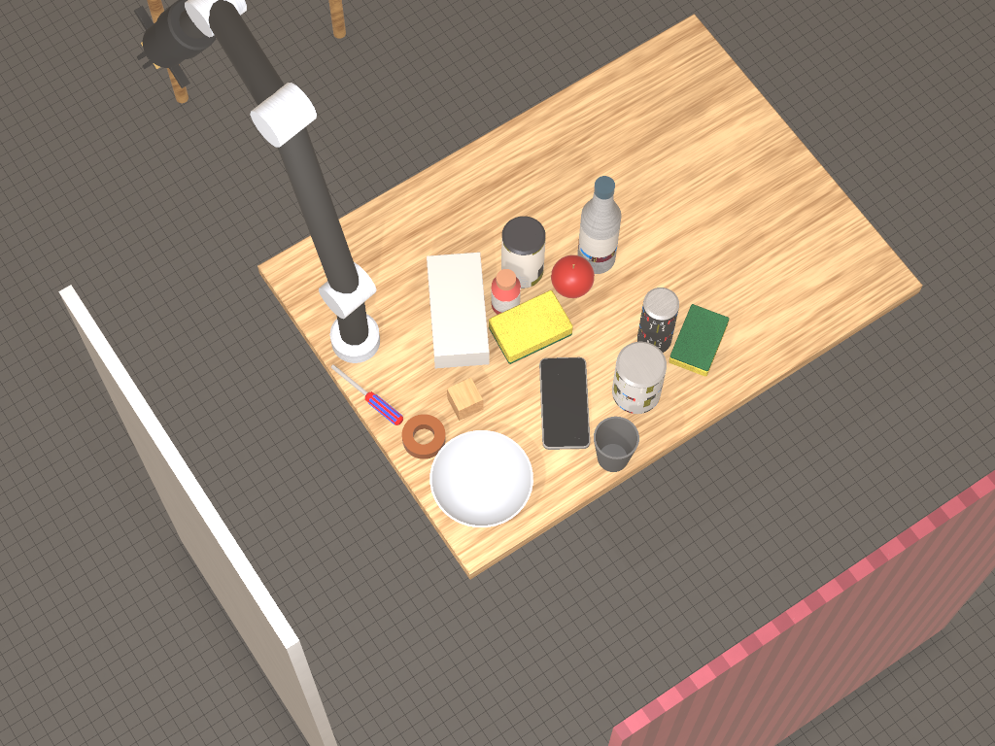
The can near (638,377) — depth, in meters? roughly 2.70 m
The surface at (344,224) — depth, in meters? roughly 2.92 m
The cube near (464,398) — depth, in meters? roughly 2.76 m
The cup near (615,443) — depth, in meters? roughly 2.77 m
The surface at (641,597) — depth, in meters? roughly 3.63 m
